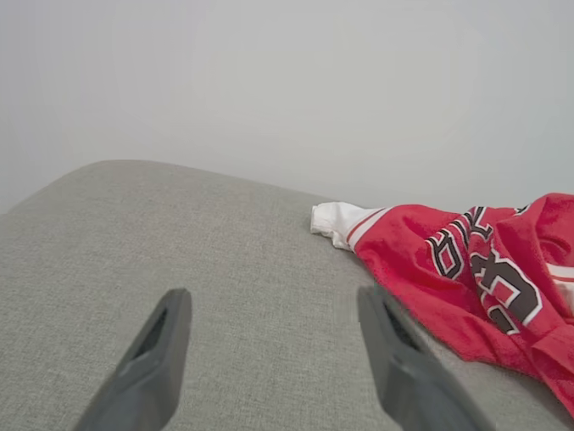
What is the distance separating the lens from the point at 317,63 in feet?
2.052

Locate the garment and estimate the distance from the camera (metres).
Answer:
(517, 299), 0.300 metres

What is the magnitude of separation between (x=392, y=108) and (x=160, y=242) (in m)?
0.430

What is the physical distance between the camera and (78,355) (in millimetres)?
253

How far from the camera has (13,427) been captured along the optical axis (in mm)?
210

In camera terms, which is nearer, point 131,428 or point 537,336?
point 131,428

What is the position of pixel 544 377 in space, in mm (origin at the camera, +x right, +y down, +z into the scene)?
(173, 109, 277)

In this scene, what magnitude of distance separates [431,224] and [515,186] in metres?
0.397

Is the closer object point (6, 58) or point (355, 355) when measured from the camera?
point (355, 355)

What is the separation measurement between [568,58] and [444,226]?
0.412 m

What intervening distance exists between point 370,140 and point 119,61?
40.4cm

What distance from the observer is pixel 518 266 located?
1.032 ft

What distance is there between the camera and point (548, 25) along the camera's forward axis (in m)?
0.589

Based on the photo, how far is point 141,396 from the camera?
73 mm

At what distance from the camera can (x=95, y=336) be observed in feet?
0.876

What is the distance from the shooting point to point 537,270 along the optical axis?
30.6 cm

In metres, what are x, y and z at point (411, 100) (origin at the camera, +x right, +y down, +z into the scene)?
(0.187, -0.172, 0.642)

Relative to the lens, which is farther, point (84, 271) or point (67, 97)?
point (67, 97)
